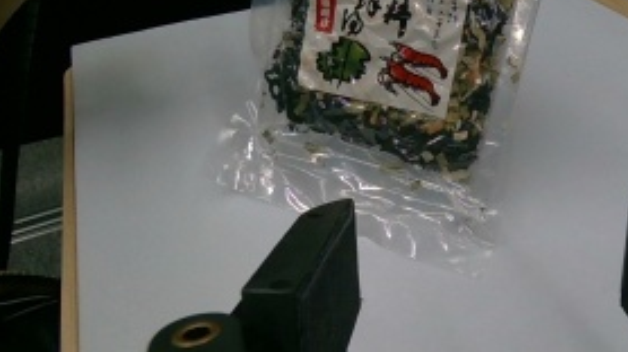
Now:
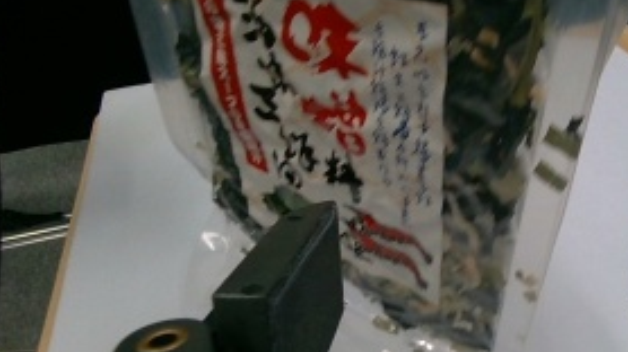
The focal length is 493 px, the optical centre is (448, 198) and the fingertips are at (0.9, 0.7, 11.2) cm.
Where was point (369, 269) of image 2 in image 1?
[394, 102]
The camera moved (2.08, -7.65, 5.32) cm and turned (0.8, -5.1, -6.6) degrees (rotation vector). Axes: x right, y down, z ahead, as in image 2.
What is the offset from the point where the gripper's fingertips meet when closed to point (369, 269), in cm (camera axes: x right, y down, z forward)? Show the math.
In image 1: (394, 102)
Lens distortion: small
With the camera's turn undone = (394, 102) rotated by (-0.8, 5.1, 6.6) degrees = (449, 107)
Disparity in y = 107 - 269 = -162 px
Pixels from centre = 107 - 198 = -91 px
Depth = (focal length · move down - pixels from centre · move ahead) / disparity = (493 · (-7.65) - (-91) · 5.32) / (-162) = (-3771.45 - (-484.12)) / (-162) = -3287.33 / (-162) = 20.3 cm
Right of the camera = (x - centre x) · depth / focal length = (369 - 448) · 20.3 / 493 = -3.3 cm
Down from the camera = (y - centre y) · depth / focal length = (269 - 198) · 20.3 / 493 = 2.9 cm
Offset = (right, down, depth) - fingertips = (-3.3, 2.9, 20.3) - (0.9, 0.7, 11.2) = (-4.2, 2.2, 9.1) cm
Between the fingers? no
